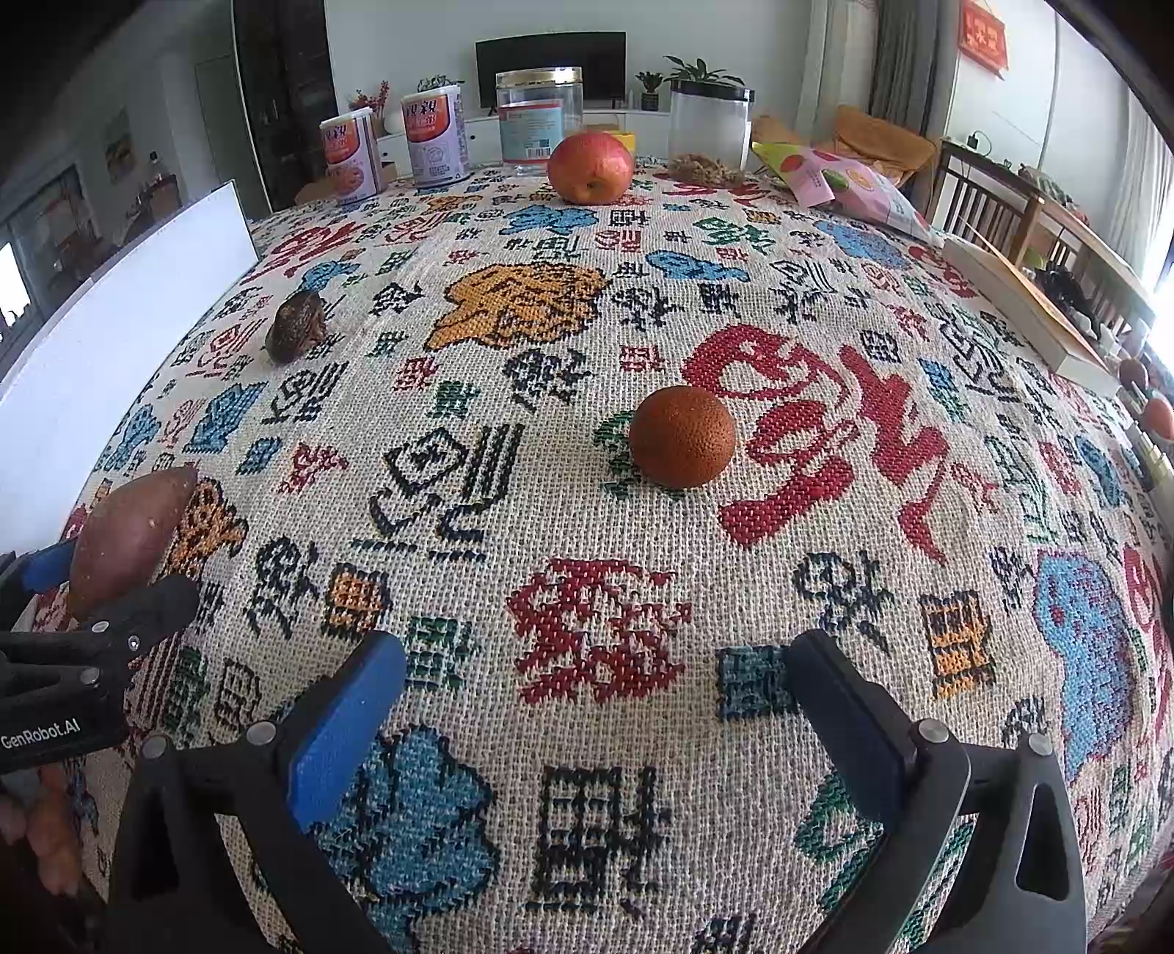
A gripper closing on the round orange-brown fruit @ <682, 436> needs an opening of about 0.03 metres.
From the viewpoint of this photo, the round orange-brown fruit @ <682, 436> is 0.13 metres away.
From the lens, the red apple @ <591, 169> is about 0.27 metres away.
